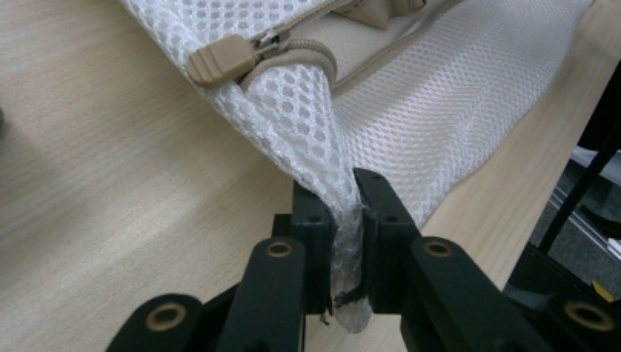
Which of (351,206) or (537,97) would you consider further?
(537,97)

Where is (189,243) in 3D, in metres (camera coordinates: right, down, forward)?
(-0.042, 0.023, 0.115)

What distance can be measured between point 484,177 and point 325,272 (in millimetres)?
129

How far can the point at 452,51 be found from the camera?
0.190m

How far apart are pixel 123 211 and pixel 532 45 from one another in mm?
250

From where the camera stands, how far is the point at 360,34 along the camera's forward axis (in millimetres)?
174

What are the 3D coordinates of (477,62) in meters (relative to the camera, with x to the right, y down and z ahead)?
(0.097, -0.066, 0.192)

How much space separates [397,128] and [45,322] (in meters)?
0.146

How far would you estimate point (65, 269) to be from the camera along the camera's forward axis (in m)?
0.102

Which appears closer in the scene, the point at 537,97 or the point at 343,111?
the point at 343,111

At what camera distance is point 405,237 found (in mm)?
71

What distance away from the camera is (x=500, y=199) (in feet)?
0.540

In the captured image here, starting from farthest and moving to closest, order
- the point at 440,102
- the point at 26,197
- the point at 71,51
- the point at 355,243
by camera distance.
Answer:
1. the point at 440,102
2. the point at 71,51
3. the point at 26,197
4. the point at 355,243

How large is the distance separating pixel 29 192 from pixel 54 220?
1.3 centimetres

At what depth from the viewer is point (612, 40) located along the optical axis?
0.275m

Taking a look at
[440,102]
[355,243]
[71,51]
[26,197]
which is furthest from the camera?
[440,102]

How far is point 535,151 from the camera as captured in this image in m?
0.187

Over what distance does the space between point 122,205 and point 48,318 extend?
3.8cm

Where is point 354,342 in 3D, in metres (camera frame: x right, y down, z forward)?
(0.015, 0.058, 0.117)

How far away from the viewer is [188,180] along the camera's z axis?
0.124m

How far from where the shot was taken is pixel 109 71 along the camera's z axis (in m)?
0.134

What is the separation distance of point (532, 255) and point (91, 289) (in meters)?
0.344

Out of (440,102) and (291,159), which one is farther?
(440,102)
